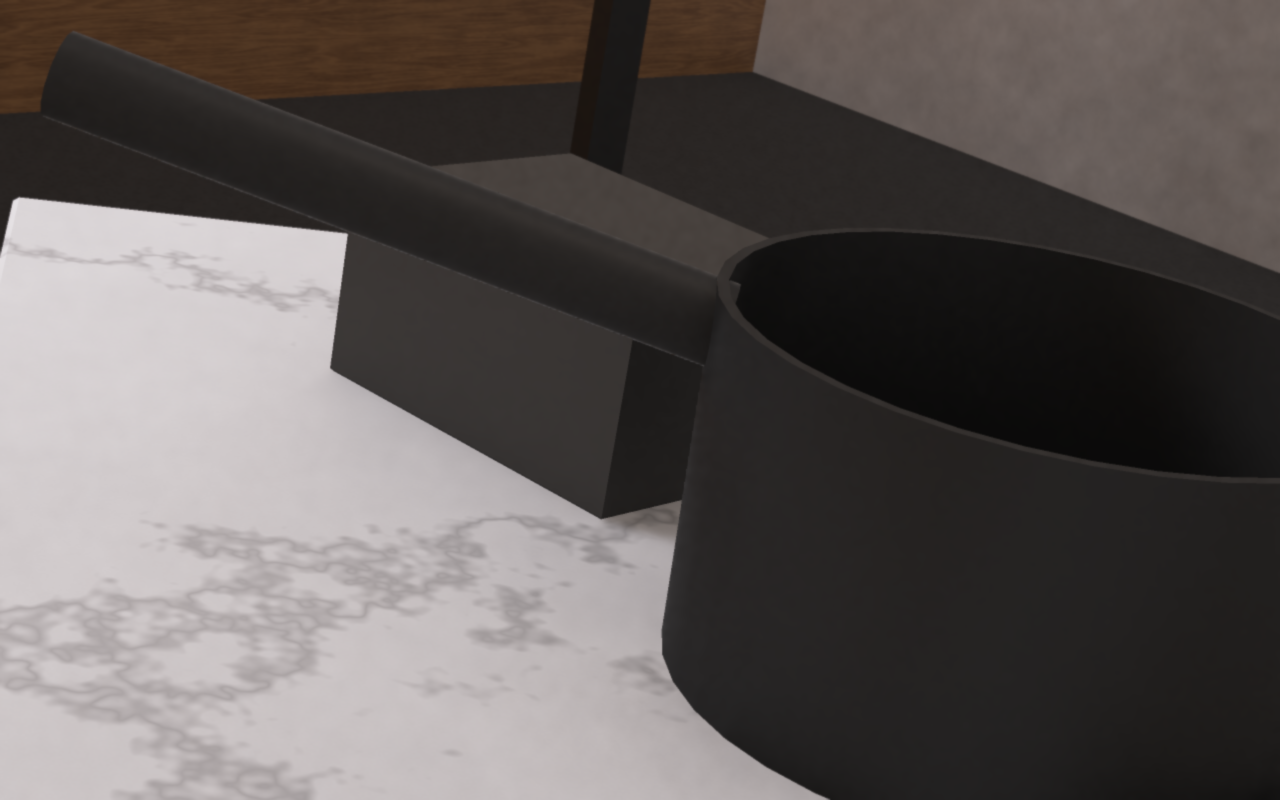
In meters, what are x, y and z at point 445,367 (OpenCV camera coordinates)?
(-0.057, -0.010, 0.739)

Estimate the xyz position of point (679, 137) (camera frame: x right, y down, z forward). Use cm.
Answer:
(5.9, -39.4, 378.3)

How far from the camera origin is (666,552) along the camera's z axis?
689 millimetres

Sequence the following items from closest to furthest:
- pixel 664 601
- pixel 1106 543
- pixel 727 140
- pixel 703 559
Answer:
pixel 1106 543 → pixel 703 559 → pixel 664 601 → pixel 727 140

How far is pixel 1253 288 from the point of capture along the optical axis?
3.519 m

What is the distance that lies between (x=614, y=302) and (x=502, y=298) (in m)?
0.120

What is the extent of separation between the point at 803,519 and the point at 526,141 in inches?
121.32

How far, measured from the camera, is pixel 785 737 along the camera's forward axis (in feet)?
1.892

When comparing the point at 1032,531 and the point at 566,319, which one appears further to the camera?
the point at 566,319

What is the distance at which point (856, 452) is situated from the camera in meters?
0.548

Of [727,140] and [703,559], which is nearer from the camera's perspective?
[703,559]

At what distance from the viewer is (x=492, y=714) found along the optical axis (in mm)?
584

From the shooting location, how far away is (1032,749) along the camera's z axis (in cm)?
55.3

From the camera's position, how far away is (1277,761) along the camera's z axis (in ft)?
1.904

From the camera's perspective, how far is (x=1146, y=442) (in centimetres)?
68.9

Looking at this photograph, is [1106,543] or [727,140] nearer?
[1106,543]

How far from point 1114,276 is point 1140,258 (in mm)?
2949

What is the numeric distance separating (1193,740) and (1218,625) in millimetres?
29

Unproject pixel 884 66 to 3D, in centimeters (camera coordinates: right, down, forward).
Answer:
(39.7, -54.2, 409.3)

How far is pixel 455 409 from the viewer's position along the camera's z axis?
0.739 meters

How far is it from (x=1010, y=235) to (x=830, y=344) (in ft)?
9.636

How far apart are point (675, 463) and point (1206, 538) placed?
212 mm

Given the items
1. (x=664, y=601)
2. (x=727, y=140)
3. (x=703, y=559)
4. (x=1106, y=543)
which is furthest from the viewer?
(x=727, y=140)
